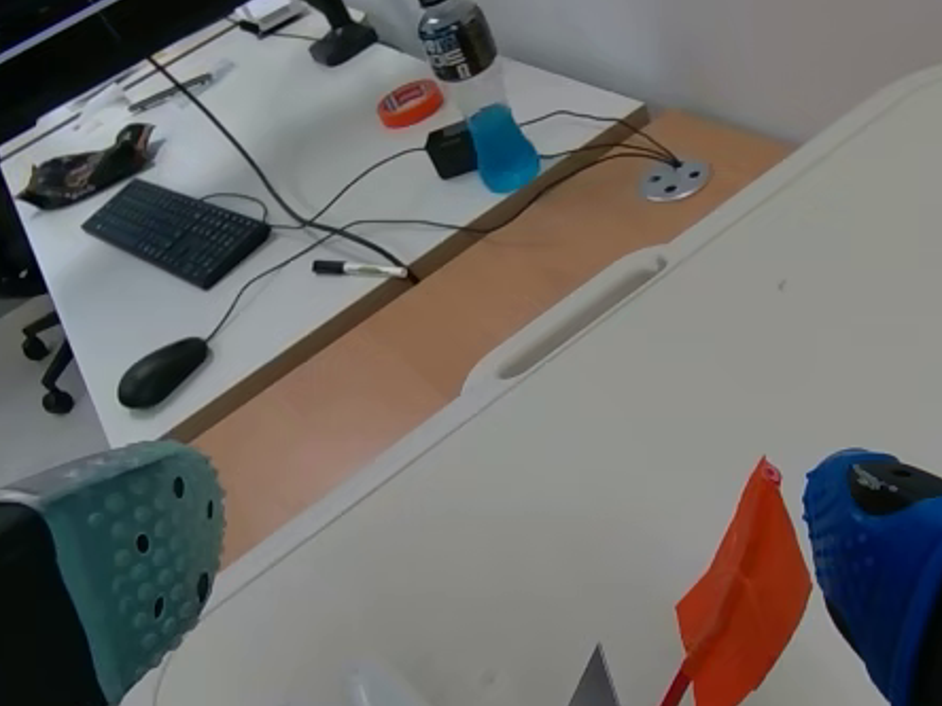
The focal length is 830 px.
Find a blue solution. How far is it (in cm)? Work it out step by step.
Pixel: (506, 155)
Edges: (475, 113), (522, 186)
Size in pixels = √((522 − 475)² + (186 − 113)²) = 87 px
Real size ≈ 8.9 cm
Depth = focal length × real size ÷ size in pixels = 830 × 8.9 ÷ 87 = 84.9 cm
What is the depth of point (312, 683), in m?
0.314
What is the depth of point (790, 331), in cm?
35.9
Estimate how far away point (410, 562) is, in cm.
33.7
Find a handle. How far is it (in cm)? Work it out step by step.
Pixel: (633, 272)
Edges: (469, 393), (660, 249)
Size in pixels = √((660 − 469)² + (393 − 249)²) = 239 px
Real size ≈ 12.5 cm
Depth = focal length × real size ÷ size in pixels = 830 × 12.5 ÷ 239 = 43.4 cm
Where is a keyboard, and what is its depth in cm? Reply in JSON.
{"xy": [185, 236], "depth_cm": 105.4}
